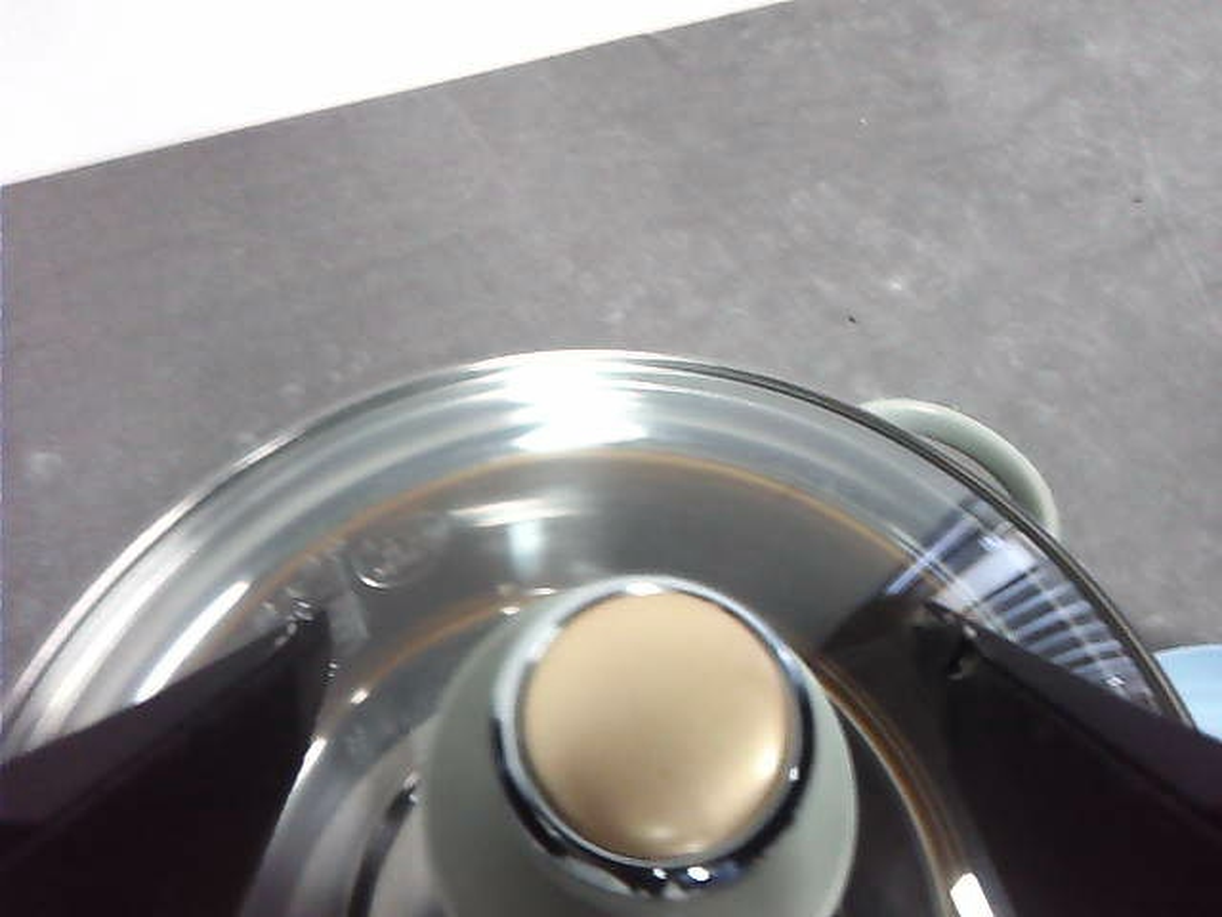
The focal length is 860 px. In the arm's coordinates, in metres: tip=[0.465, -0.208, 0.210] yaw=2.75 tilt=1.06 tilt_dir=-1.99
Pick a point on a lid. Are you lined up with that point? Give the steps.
Lid: at (482, 488)
Spot straight below the gripper: (624, 634)
Gap right in the picture ≈ -0.034 m
Gap up in the picture ≈ 0.078 m
Picture right, in the arm's axes = (cos(yaw), sin(yaw)) = (cos(2.75), sin(2.75)) = (-0.924, 0.382)
Picture up, in the arm's axes = (-sin(yaw), cos(yaw)) = (-0.382, -0.924)
Move = gap right × picture right + gap up × picture up = -0.034 × (-0.924, 0.382) + 0.078 × (-0.382, -0.924) = (0.002, -0.085) m
Target = tip + move = (0.465, -0.208) + (0.002, -0.085) = (0.467, -0.293) m
Length of the move = √(0.002² + (-0.085)²) = 0.085 m
Lined up (within 0.02 m)? 0.085 ≥ 0.02, so no
